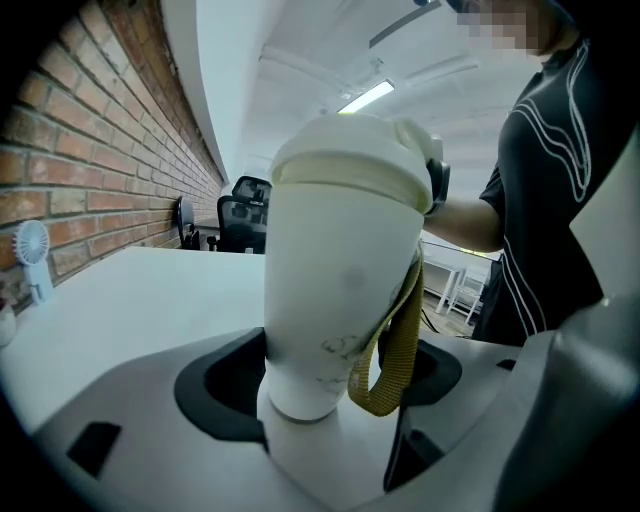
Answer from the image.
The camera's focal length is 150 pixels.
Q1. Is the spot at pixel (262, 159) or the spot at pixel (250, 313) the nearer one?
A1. the spot at pixel (250, 313)

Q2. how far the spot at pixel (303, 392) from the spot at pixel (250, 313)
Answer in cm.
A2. Roughly 17.4 centimeters in a straight line.

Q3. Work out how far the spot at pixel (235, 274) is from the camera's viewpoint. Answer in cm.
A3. It's roughly 36.2 centimeters from the lens.

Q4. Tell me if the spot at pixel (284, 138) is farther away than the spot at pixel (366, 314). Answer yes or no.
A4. Yes.

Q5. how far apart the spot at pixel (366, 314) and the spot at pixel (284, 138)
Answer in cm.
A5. The distance is about 357.9 centimeters.

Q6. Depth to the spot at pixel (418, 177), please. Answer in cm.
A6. Close to 6.5 centimeters.

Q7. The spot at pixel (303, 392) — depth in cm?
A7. 10.0 centimeters or so.

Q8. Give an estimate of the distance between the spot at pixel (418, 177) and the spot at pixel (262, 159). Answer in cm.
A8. Straight line: 354.0 centimeters.

